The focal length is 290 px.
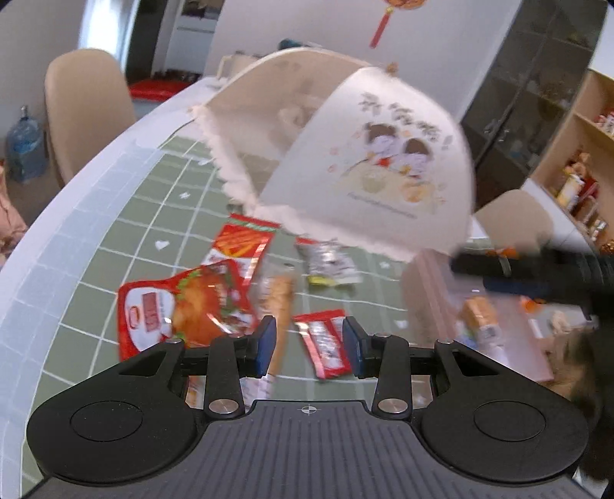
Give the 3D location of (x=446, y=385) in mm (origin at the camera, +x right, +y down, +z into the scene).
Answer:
(39, 38, 69)

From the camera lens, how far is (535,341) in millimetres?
312

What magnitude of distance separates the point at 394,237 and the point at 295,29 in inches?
65.92

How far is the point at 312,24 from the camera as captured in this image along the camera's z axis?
1364 mm

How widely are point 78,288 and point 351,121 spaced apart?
0.409 metres

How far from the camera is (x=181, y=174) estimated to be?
0.396 metres

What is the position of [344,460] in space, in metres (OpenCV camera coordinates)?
(0.007, 0.040, 0.044)

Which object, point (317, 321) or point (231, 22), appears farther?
point (231, 22)

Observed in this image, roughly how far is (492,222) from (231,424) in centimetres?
148.5

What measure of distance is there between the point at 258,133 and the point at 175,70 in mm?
3694

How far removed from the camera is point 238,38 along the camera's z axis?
1.397m

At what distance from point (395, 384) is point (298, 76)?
26.31 inches

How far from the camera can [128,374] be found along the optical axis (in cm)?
6.9

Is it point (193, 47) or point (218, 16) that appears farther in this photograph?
point (193, 47)

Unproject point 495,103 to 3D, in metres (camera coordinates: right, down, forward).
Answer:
(1.241, -0.994, 1.413)

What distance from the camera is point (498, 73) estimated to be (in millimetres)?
1359

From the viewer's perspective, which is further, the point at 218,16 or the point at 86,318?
the point at 218,16

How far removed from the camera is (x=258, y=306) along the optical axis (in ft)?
0.825

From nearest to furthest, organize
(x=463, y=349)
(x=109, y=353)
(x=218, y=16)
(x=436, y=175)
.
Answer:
(x=463, y=349) < (x=109, y=353) < (x=436, y=175) < (x=218, y=16)

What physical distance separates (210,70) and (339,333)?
1.896m

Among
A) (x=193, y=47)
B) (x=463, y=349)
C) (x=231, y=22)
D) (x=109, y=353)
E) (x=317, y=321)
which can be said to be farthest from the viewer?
(x=193, y=47)

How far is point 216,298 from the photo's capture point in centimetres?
24.7

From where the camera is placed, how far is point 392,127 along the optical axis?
1.328 ft
